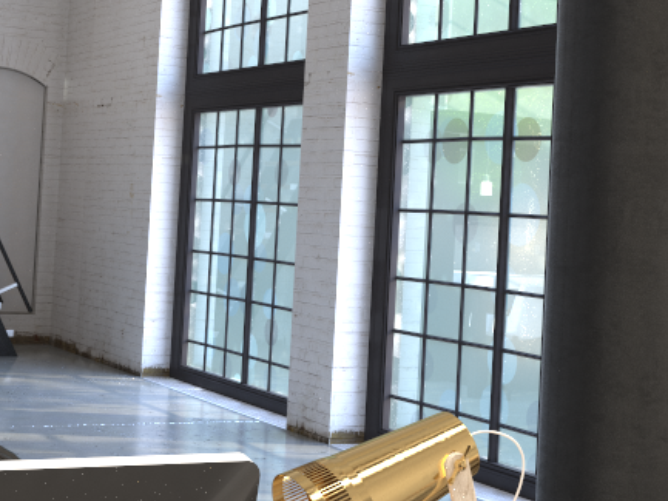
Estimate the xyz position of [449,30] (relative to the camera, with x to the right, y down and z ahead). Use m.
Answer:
(0.69, -1.32, 8.22)

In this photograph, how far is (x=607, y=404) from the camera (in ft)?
14.8

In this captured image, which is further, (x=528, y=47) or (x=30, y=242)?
(x=30, y=242)

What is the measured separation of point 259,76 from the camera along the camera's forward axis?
10.2 metres

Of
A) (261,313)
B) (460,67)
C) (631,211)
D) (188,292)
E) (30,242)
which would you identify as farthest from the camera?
(30,242)

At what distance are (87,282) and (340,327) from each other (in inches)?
173

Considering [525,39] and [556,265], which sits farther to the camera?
[525,39]

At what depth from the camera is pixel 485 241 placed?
7.87 m

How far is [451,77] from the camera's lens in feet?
26.5

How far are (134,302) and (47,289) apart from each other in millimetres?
2090

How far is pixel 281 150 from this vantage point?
392 inches

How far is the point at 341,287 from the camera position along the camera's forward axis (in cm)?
864

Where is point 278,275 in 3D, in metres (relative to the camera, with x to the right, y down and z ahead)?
(-0.41, 0.18, 9.95)

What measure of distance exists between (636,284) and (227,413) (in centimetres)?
548

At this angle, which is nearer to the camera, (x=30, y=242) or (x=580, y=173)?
(x=580, y=173)

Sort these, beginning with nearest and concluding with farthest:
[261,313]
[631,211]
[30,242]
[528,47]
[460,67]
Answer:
[631,211], [528,47], [460,67], [261,313], [30,242]

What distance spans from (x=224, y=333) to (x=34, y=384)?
4.95ft

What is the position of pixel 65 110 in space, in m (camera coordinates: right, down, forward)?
(-2.61, -1.36, 13.09)

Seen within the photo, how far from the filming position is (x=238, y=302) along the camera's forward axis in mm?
10483

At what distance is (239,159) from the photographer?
1055 centimetres

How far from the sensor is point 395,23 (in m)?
8.61

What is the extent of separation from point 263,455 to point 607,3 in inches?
170

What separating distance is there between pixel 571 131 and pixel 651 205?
0.36 meters
